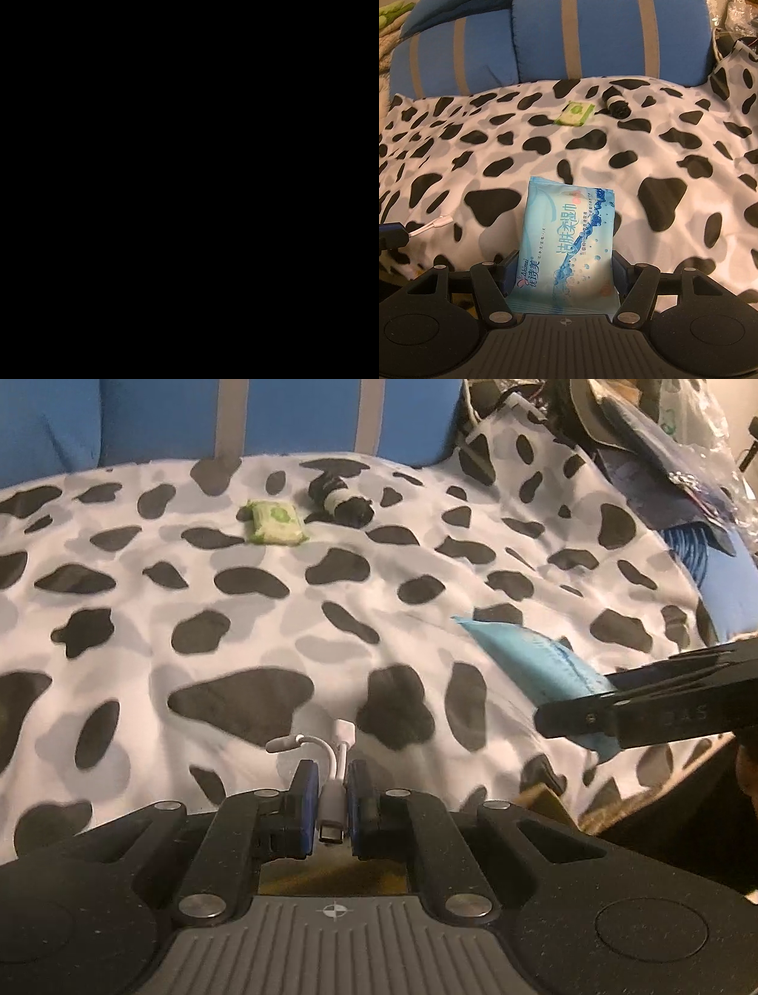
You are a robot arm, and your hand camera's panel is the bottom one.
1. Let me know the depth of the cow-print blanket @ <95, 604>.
341 mm
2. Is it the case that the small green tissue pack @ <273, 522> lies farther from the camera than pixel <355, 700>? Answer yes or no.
yes
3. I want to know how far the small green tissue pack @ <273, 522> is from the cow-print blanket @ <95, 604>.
225 mm
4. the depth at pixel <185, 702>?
302 mm
